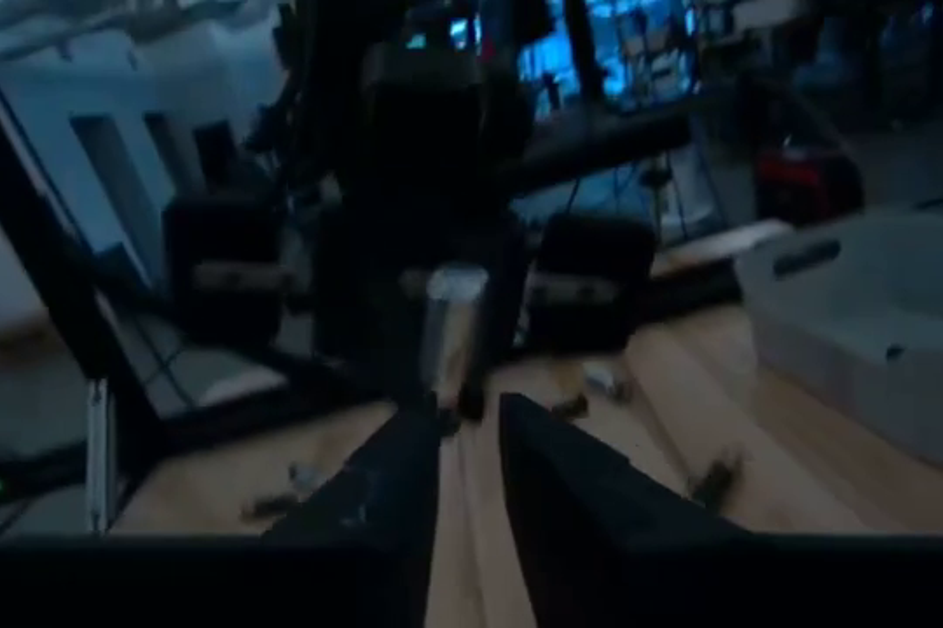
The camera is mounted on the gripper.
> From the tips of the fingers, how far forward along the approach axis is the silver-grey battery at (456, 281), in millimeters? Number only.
39
